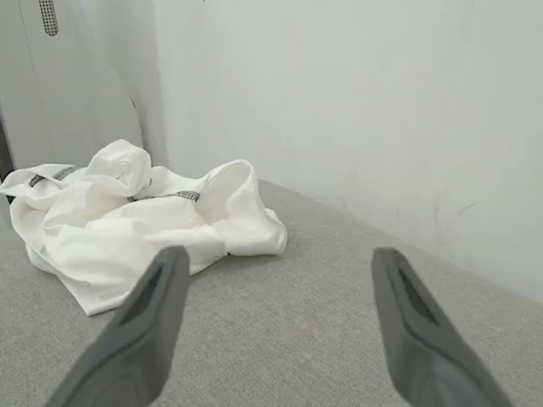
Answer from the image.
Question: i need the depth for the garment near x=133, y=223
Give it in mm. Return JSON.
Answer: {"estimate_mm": 379}

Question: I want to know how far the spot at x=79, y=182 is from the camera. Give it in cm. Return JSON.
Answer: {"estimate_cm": 42.1}

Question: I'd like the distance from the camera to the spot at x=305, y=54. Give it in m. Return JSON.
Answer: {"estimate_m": 0.706}

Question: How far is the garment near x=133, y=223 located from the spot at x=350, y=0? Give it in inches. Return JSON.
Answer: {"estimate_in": 16.7}

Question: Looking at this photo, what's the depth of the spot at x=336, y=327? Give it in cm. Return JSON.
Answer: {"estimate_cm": 33.2}

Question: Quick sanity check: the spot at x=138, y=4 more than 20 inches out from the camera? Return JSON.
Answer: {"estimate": true}

